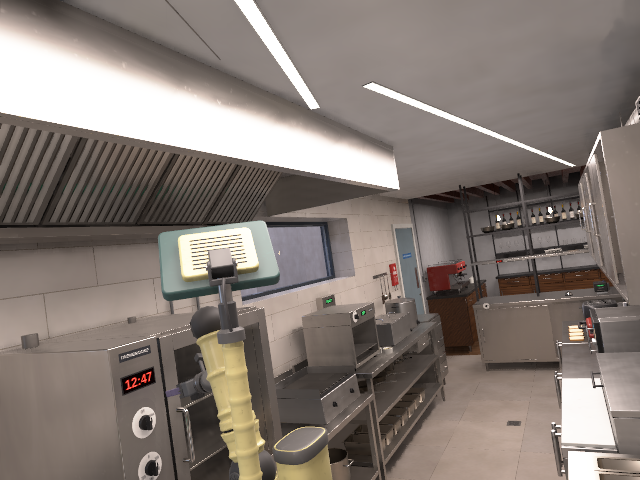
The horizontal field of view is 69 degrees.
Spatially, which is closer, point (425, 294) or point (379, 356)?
point (379, 356)

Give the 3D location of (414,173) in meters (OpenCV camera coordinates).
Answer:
(0.961, -0.676, 4.726)

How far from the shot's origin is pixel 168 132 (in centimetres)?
136.6

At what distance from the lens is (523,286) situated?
868.8 cm

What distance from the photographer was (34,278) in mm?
2073

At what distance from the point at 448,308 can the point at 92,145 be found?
20.799 feet

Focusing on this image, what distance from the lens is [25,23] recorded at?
40.49 inches

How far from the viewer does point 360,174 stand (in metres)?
2.664

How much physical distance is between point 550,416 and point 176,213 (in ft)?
12.780

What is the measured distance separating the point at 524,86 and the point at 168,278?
6.836ft

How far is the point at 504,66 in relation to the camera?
6.598 ft

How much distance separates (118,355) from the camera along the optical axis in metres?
1.500

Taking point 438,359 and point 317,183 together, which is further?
point 438,359

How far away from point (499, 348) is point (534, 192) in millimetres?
4219

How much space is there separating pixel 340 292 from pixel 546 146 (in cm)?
238.3

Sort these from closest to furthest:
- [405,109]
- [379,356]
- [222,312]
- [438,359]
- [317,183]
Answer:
[222,312]
[405,109]
[317,183]
[379,356]
[438,359]

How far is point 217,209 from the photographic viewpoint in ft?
9.167

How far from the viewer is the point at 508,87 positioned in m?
2.317

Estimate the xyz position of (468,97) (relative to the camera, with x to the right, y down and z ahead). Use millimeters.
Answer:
(763, -732, 2387)

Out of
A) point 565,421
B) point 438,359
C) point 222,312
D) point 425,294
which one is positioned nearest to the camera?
point 222,312

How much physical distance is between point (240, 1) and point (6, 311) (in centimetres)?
161.9

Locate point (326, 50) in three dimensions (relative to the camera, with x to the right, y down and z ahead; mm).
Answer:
(22, -652, 1599)
